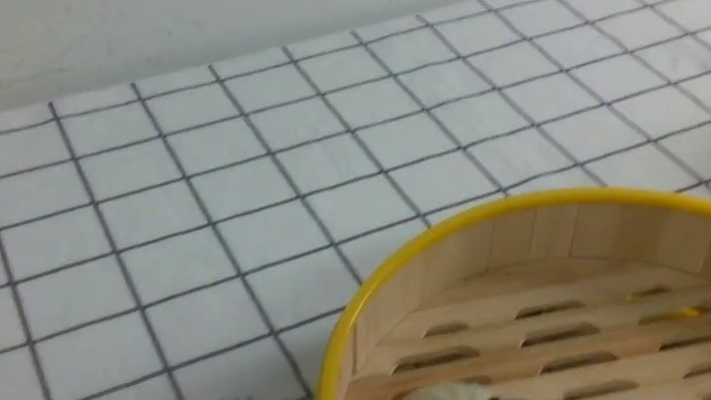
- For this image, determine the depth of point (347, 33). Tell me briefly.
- 59.7 cm, roughly.
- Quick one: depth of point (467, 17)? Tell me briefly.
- It's about 62.0 cm away.
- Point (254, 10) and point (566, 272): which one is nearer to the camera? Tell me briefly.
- Looks like point (566, 272).
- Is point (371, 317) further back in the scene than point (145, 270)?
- No.
